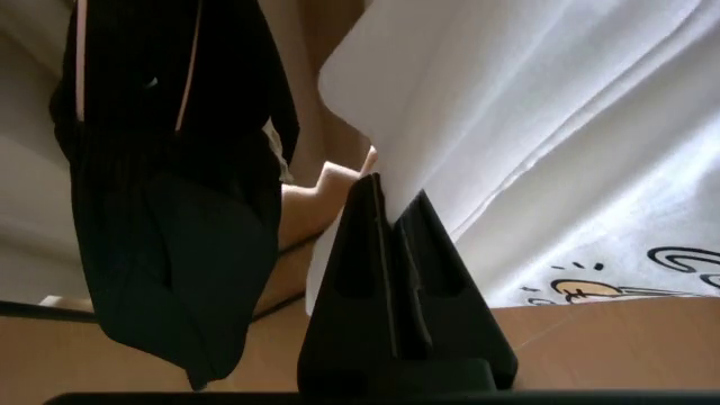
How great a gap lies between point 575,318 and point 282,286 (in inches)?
39.07

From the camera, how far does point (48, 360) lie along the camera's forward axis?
118.2 centimetres

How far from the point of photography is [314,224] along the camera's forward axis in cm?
133.0

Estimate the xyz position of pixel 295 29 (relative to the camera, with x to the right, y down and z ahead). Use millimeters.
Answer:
(-122, -336, 714)

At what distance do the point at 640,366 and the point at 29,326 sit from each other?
201.6 centimetres

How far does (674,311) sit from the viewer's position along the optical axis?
1228mm

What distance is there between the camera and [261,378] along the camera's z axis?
1.16 meters

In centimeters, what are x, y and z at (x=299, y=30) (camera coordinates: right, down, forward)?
(-11.6, -34.1, 72.9)

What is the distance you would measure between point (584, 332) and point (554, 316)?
10.5cm

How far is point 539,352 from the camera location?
1.18 meters

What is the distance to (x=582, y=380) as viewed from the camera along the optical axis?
114.8 centimetres

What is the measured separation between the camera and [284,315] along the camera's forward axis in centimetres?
122.3

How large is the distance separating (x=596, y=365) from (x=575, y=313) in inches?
6.51

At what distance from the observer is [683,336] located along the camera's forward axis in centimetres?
119.8

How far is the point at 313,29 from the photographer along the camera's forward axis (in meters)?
0.73

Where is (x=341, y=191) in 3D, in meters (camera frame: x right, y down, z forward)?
(-0.061, -0.037, 1.355)
